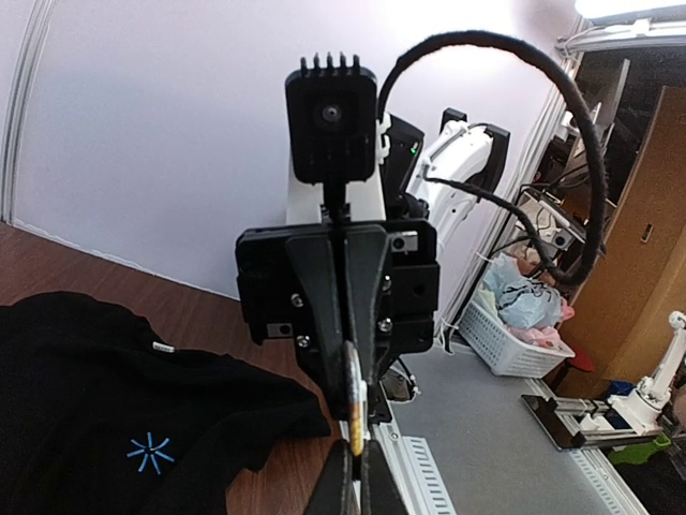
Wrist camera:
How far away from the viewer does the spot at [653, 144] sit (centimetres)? About 207.2 cm
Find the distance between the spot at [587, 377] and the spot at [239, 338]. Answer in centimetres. About 262.8 cm
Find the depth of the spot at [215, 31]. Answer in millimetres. About 498 mm
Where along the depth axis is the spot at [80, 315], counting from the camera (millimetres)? About 390 mm
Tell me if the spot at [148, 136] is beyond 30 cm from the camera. Yes
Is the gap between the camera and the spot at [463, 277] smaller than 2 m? Yes
